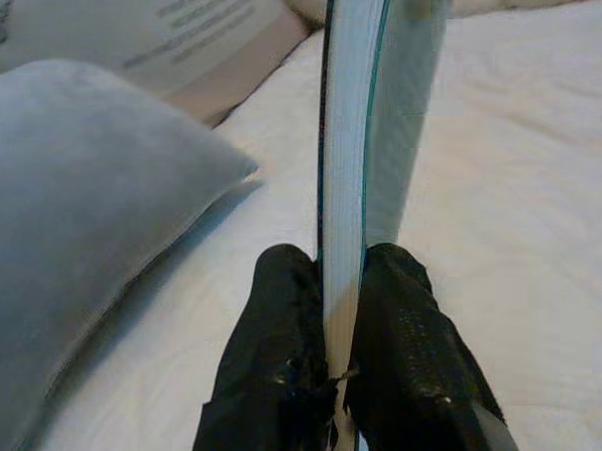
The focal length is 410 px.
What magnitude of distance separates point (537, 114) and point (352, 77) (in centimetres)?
54.6

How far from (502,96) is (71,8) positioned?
1.829 feet

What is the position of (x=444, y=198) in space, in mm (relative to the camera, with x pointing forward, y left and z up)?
(414, -145, 27)

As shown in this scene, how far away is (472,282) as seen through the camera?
0.326m

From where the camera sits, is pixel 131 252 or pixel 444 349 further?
pixel 131 252

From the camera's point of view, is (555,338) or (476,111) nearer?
(555,338)

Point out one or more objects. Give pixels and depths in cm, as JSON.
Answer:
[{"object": "book", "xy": [345, 168], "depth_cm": 7.1}]

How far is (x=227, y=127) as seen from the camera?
64.1cm

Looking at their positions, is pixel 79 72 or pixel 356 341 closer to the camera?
pixel 356 341

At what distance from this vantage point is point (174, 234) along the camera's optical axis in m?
0.357

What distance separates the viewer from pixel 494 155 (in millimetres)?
461

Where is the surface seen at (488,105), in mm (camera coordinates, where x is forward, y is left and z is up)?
(556, -256, 164)

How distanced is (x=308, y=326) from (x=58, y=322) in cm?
26.8

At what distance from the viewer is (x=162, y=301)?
36.4 cm

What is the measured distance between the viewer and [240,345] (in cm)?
6.4

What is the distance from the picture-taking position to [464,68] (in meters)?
0.666

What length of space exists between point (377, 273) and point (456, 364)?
0.020m

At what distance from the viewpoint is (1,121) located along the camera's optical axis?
0.306 metres
